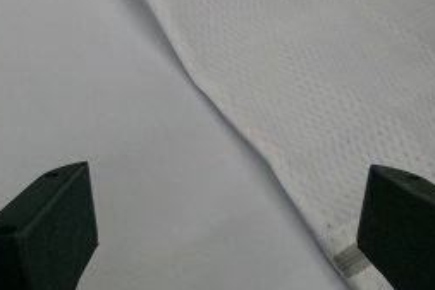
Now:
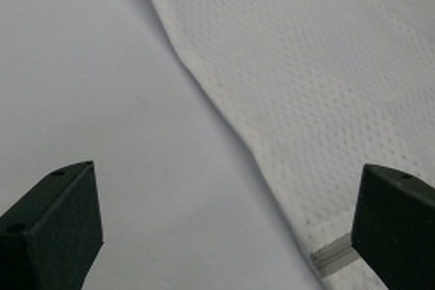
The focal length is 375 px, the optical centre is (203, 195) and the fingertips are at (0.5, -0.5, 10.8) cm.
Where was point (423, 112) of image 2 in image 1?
[433, 114]
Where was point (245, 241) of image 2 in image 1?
[268, 247]
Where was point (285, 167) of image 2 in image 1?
[302, 176]
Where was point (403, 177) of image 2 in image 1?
[411, 179]
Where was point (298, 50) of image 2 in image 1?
[305, 66]
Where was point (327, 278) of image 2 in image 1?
[352, 279]
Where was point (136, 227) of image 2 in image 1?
[164, 241]
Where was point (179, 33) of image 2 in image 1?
[192, 59]
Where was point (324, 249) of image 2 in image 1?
[346, 250]
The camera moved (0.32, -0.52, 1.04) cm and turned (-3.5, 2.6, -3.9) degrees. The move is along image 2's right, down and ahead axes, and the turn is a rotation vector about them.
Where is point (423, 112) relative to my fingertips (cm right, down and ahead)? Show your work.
In image 1: (433, 114)
Lens distortion: small
Corrected for the turn = (433, 114) rotated by (3.5, -2.6, 3.9) degrees = (419, 107)
Disparity in y = 107 - 112 = -5 px, too small to triangulate
Depth by eye ≈ 25.1 cm
Right of the camera ≈ 14.9 cm
Down from the camera ≈ -5.7 cm
Offset = (right, down, depth) - fingertips = (14.9, -5.7, 25.1) - (0.5, -0.5, 10.8) = (14.4, -5.2, 14.3) cm
Between the fingers? no
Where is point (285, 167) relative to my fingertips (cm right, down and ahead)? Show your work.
In image 1: (302, 176)
Lens distortion: small
Corrected for the turn = (302, 176) rotated by (3.5, -2.6, 3.9) degrees = (286, 159)
Disparity in y = 159 - 167 = -8 px, too small to triangulate
Depth by eye ≈ 20.1 cm
Right of the camera = (x - centre x) * depth / focal length = (285 - 203) * 20.1 / 375 = 4.4 cm
Down from the camera = (y - centre y) * depth / focal length = (167 - 195) * 20.1 / 375 = -1.5 cm
Offset = (right, down, depth) - fingertips = (4.4, -1.5, 20.1) - (0.5, -0.5, 10.8) = (3.9, -1.0, 9.3) cm
Between the fingers? no
